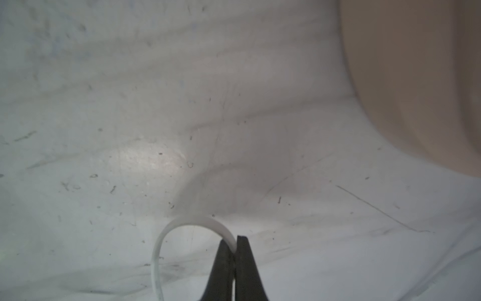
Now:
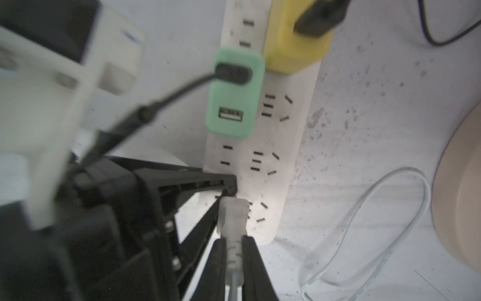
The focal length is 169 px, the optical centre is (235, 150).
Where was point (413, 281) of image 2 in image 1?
[340, 203]
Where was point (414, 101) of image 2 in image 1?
out of view
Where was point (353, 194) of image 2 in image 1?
[178, 50]
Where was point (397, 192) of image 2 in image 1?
[268, 27]
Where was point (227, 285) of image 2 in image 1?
moved
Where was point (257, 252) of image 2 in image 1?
moved
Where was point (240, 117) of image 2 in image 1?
moved
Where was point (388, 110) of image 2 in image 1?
out of view
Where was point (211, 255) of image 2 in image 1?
moved
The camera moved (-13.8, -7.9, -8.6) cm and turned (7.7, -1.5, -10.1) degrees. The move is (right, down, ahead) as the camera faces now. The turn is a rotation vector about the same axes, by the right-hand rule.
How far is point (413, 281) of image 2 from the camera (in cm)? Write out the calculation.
Same point in image 1: (340, 203)
Lens distortion: small, but non-square pixels can throw off triangulation
Depth by eye ~ 19.3 cm
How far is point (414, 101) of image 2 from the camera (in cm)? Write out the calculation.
Same point in image 1: out of view, so can't triangulate
Depth by eye ~ 15.3 cm
